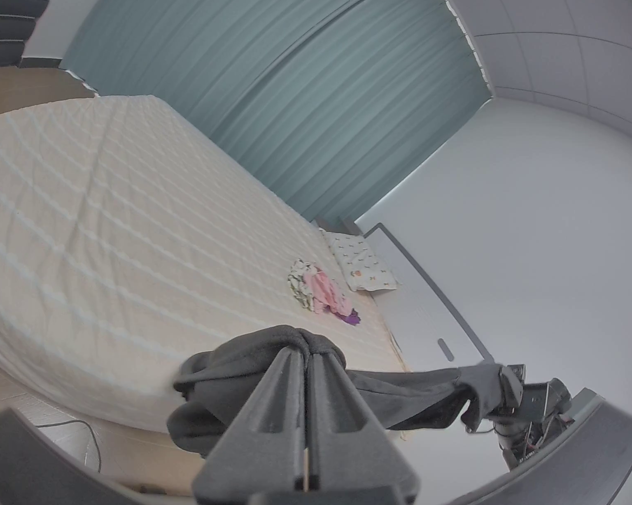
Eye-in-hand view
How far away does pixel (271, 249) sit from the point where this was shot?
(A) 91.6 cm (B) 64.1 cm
A

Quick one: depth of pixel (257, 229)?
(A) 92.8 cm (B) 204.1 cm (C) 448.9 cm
A

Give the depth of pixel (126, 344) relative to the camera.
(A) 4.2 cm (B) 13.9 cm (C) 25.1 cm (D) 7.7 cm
C

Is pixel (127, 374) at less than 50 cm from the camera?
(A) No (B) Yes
B

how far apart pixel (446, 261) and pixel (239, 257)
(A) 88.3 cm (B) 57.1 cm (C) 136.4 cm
C

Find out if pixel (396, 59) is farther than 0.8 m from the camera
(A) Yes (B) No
A

